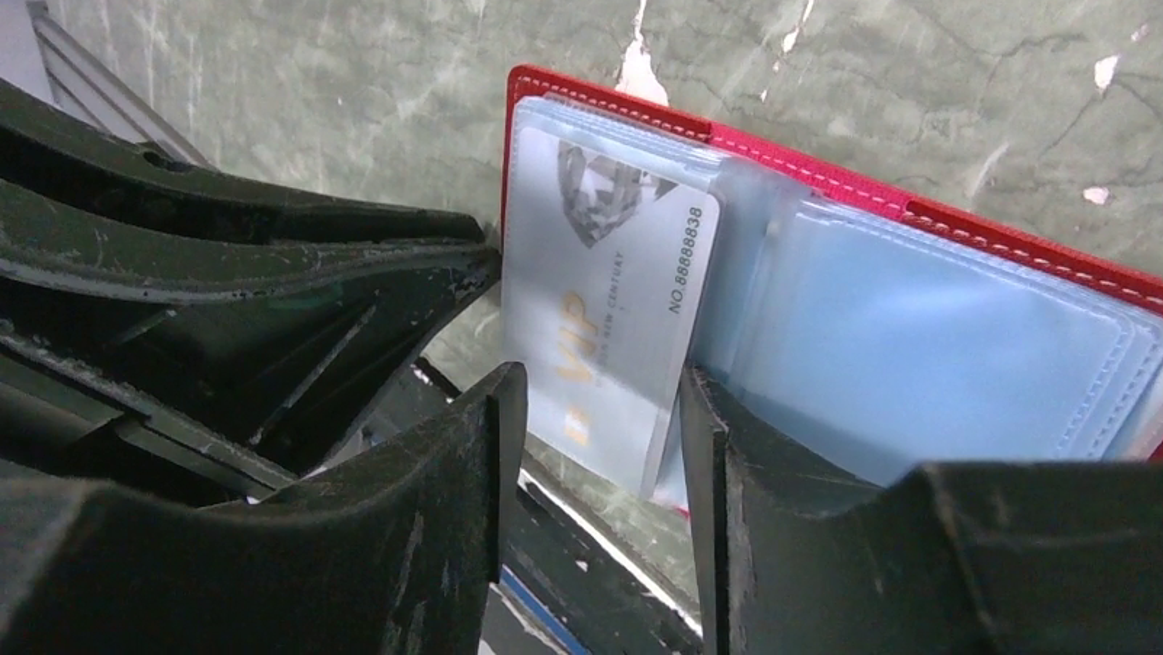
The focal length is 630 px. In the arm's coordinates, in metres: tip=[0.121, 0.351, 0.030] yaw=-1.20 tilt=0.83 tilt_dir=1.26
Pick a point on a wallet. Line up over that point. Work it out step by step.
Wallet: pixel (883, 283)
Spot straight below the gripper: (620, 372)
Gap right in the image ~ 0.057 m
Gap up in the image ~ 0.036 m
Image right, in the arm's axes = (cos(yaw), sin(yaw)) = (cos(-1.20), sin(-1.20)) = (0.362, -0.932)
Image up, in the arm's axes = (-sin(yaw), cos(yaw)) = (0.932, 0.362)
Move = gap right * image right + gap up * image up = 0.057 * (0.362, -0.932) + 0.036 * (0.932, 0.362) = (0.054, -0.040) m
Goal = tip + move = (0.121, 0.351) + (0.054, -0.040) = (0.175, 0.311) m
Length of the move = sqrt(0.054**2 + (-0.040)**2) = 0.067 m
Lined up to begin with (within 0.02 m)? 0.067 >= 0.02, so no
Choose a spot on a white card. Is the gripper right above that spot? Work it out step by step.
White card: pixel (609, 227)
Spot straight below the gripper: (620, 372)
Gap right in the image ~ -0.002 m
Gap up in the image ~ 0.036 m
Image right, in the arm's axes = (cos(yaw), sin(yaw)) = (cos(-1.20), sin(-1.20)) = (0.362, -0.932)
Image up, in the arm's axes = (-sin(yaw), cos(yaw)) = (0.932, 0.362)
Move = gap right * image right + gap up * image up = -0.002 * (0.362, -0.932) + 0.036 * (0.932, 0.362) = (0.033, 0.015) m
Goal = tip + move = (0.121, 0.351) + (0.033, 0.015) = (0.154, 0.366) m
Length of the move = sqrt(0.033**2 + 0.015**2) = 0.036 m
Lined up (within 0.02 m)? 0.036 >= 0.02, so no
